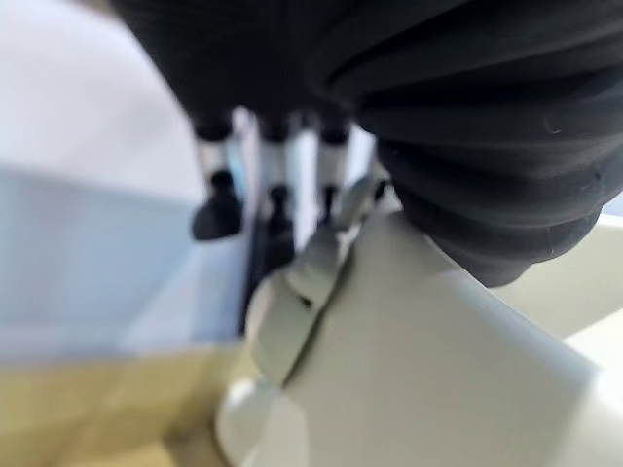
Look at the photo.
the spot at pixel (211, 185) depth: 13.5 centimeters
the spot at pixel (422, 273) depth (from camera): 8.6 centimeters
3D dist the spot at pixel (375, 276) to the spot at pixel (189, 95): 8.2 centimeters
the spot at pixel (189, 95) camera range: 9.7 centimeters
